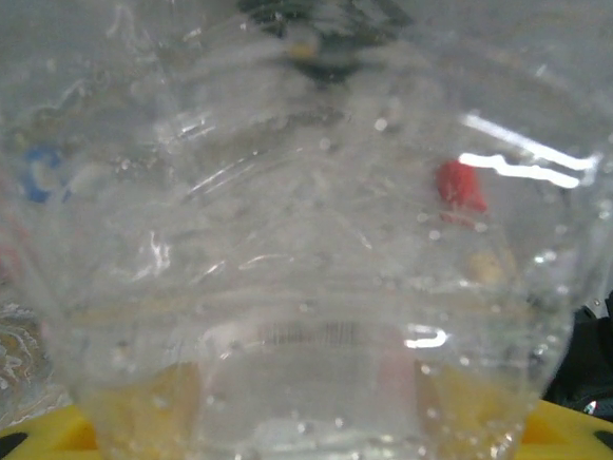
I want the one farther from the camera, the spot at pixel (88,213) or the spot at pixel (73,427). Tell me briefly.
The spot at pixel (88,213) lies farther out.
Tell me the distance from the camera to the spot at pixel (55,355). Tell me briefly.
About 9.1 inches.
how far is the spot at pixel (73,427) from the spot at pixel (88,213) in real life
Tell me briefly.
Approximately 6.6 inches.
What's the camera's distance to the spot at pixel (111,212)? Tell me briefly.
It's about 8.2 inches away.
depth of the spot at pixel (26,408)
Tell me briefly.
Looks like 8.4 inches.
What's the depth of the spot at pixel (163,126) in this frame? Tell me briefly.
I'd say 9.3 inches.
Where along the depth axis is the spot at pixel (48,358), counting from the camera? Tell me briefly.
Maybe 9.0 inches.
